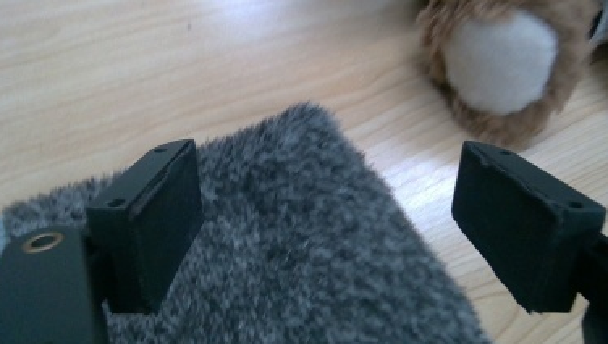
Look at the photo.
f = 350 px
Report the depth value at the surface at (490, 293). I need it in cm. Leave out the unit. 14.2
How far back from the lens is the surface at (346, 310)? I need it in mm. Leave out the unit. 120
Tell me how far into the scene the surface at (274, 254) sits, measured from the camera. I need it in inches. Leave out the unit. 5.0
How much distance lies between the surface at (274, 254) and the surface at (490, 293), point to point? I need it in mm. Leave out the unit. 90
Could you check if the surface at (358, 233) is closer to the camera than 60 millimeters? No.
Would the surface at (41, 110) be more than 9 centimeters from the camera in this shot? Yes.
